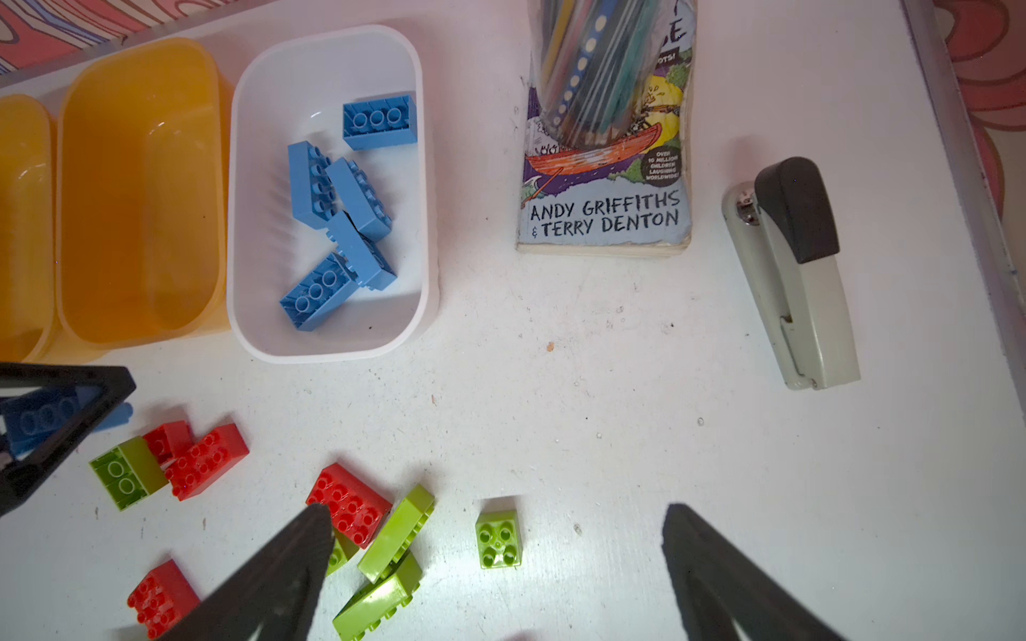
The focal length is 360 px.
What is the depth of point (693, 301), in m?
0.288
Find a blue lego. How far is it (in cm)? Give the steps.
Position in the image: (379, 123)
Edges: (376, 99), (382, 147)
Size in pixels = sqrt((382 - 376)^2 + (147 - 99)^2) = 48 px
Physical size ≈ 4.1 cm
Distance = focal length * physical size / size in pixels = 360 * 4.1 / 48 = 30.7 cm
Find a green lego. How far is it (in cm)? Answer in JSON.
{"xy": [411, 513], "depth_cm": 27.6}
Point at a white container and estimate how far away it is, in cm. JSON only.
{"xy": [318, 72], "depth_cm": 31.5}
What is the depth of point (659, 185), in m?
0.273
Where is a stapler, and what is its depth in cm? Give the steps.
Position in the image: (778, 215)
Edges: (765, 169), (827, 386)
Size in pixels = sqrt((827 - 765)^2 + (386 - 169)^2) = 226 px
Physical size ≈ 14.3 cm
Distance = focal length * physical size / size in pixels = 360 * 14.3 / 226 = 22.8 cm
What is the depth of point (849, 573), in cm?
25.5
